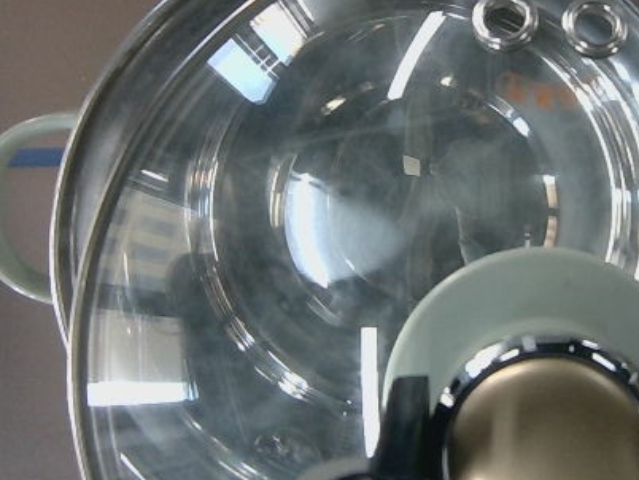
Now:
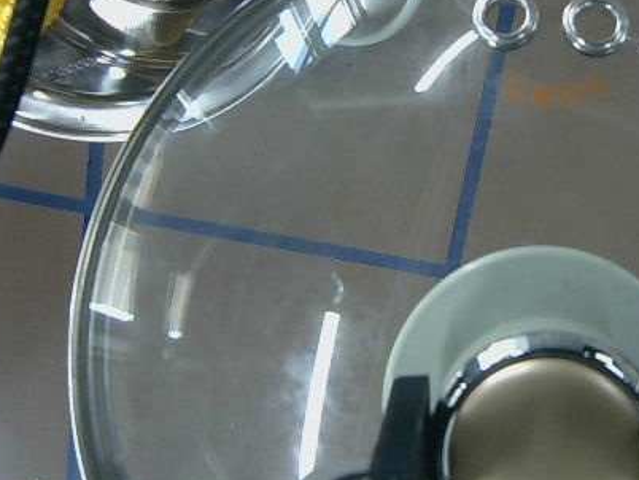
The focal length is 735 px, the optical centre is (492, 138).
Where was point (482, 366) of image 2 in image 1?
moved
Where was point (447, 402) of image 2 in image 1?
moved
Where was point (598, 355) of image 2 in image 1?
moved
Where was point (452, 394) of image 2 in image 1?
moved
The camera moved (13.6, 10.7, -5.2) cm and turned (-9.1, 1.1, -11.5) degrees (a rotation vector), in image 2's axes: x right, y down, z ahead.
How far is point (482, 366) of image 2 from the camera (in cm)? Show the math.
Same point in image 1: it moved, so can't triangulate
Estimated depth ≈ 14.3 cm
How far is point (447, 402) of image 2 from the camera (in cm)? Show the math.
Same point in image 1: it moved, so can't triangulate
Estimated depth ≈ 14.2 cm
